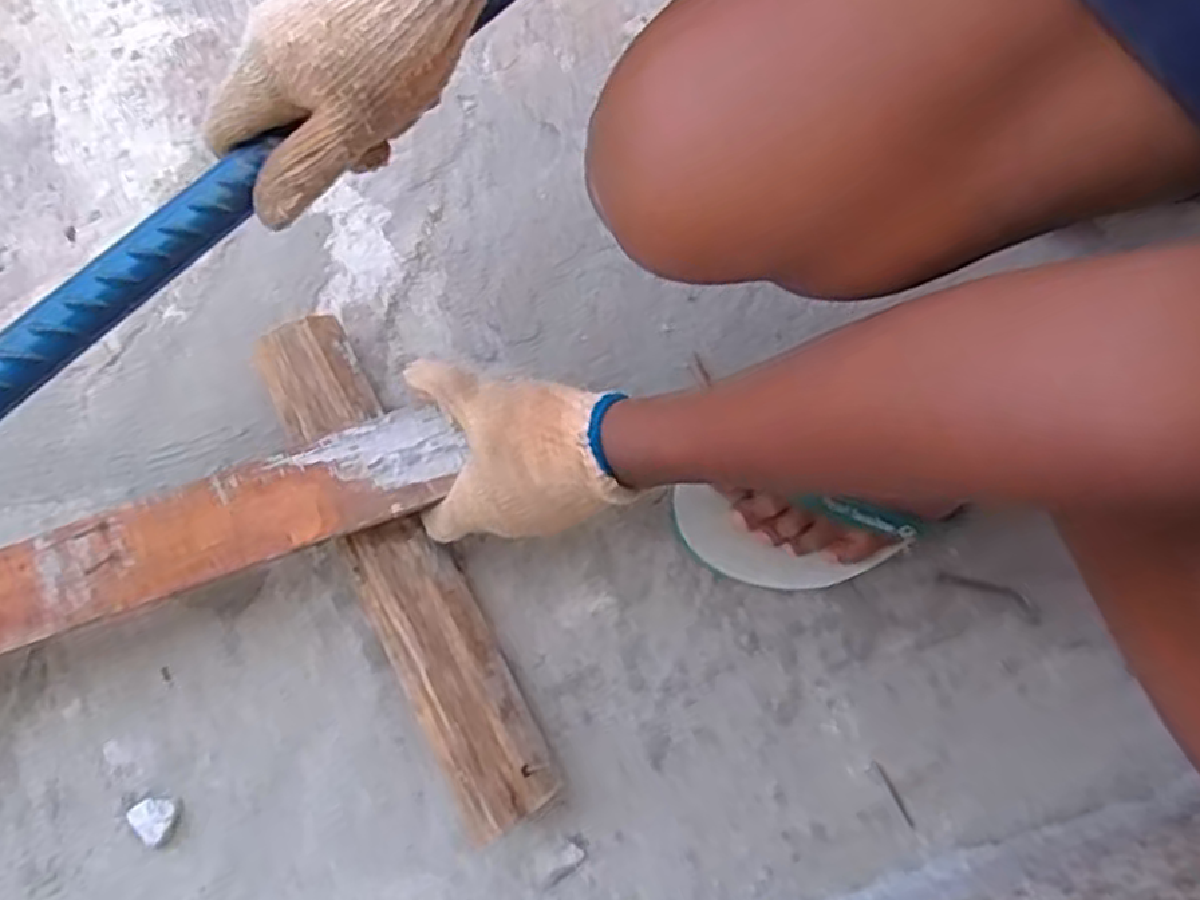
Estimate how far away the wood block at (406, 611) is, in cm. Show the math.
Opposite edges: (284, 322), (524, 816)
True span ≈ 35.4 cm
Span in the image = √((524 - 284)² + (816 - 322)²) = 549 px
Focal length ≈ 920 px
Depth = focal length × true span / span in the image = 920 × 35.4 / 549 = 59.3 cm
